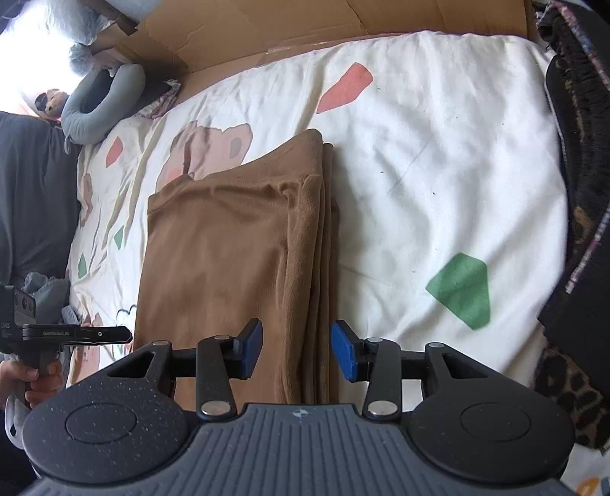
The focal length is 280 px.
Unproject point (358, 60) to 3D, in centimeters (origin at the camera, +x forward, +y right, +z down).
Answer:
(27.5, 6.4, -23.9)

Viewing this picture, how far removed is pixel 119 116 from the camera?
0.53m

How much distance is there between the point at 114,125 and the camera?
535 millimetres

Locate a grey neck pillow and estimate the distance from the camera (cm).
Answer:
(105, 103), 49.5 cm

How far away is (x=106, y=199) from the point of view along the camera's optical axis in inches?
20.84

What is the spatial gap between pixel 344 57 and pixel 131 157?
486 mm

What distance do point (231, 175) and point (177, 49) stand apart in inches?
21.00

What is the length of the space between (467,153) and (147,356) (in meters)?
0.24

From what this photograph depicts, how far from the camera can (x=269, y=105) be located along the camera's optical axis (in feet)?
1.08

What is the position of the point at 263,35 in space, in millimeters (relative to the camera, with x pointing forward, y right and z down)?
(389, -74, -404)

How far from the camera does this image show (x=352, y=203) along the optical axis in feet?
0.76

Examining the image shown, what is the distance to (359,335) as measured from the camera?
19.7 centimetres

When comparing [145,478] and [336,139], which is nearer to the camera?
[145,478]

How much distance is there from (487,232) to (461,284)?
0.137 feet

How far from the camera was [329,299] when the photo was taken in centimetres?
21.4

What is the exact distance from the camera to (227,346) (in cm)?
9.4

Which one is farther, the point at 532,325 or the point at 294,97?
the point at 294,97
